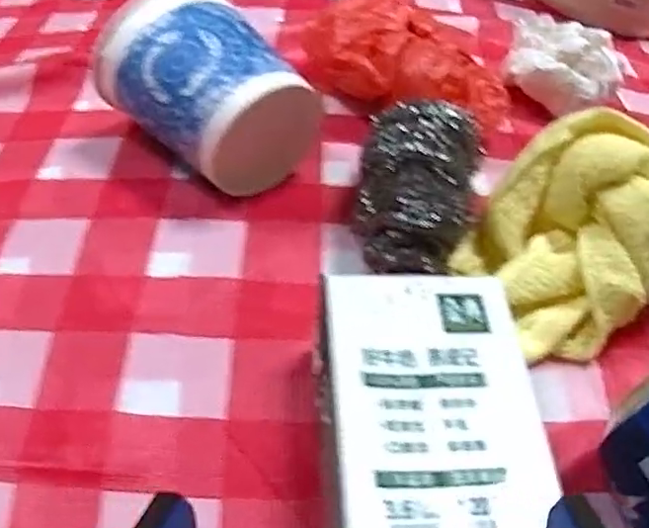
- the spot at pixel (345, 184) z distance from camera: 25.6 cm.
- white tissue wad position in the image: (566, 63)
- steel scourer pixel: (418, 177)
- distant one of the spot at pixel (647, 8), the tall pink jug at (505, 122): Not in frame.
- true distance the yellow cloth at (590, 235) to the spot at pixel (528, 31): 16.0 cm.
